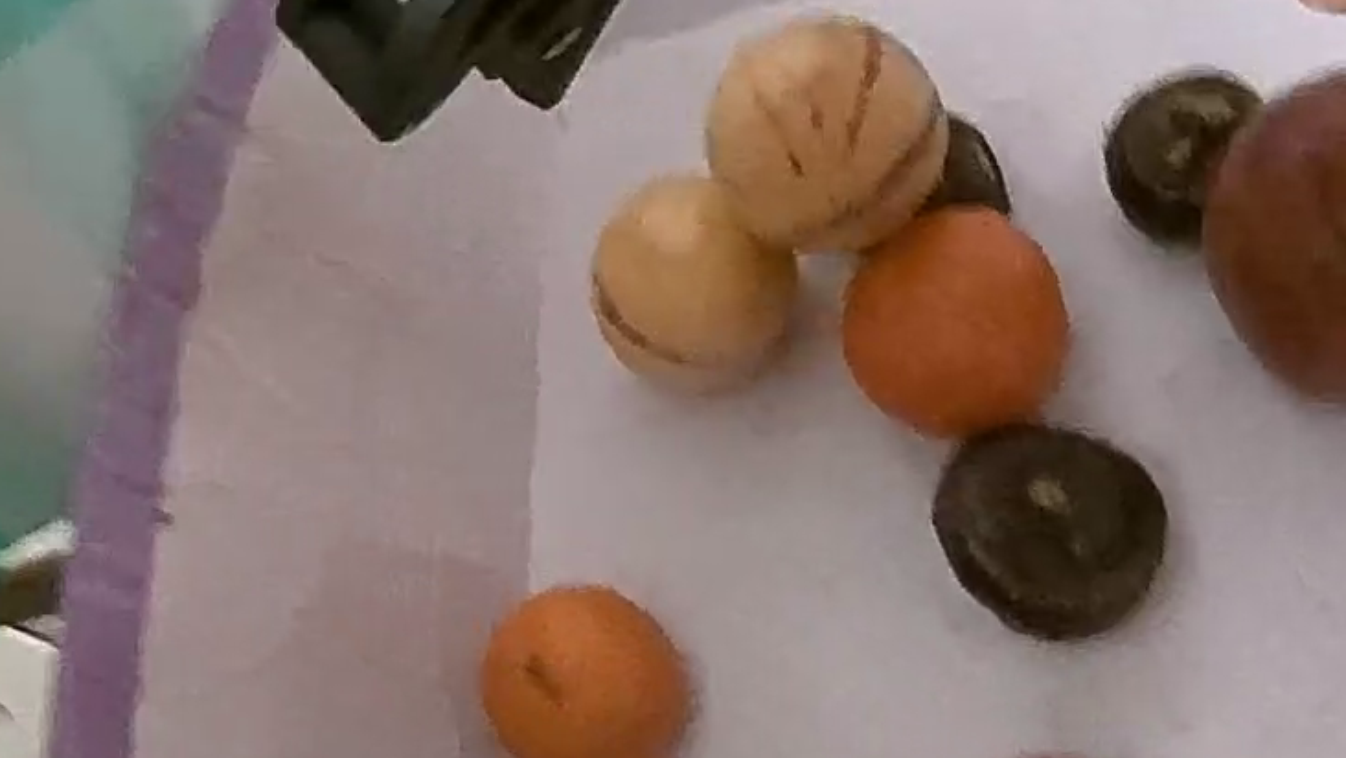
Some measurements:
- If this photo were turned upside down, would the dark flattened fruit at (1050, 506) show up to the left or right of the small orange at (581, 685)?
= left
- Reading this image like a line of Arabic text, which would you reach first, the small orange at (581, 685) or the dark flattened fruit at (1050, 506)?
= the dark flattened fruit
- Sweeping upward from the bottom border of the picture, would the dark flattened fruit at (1050, 506) be reached after the small orange at (581, 685)?
= yes
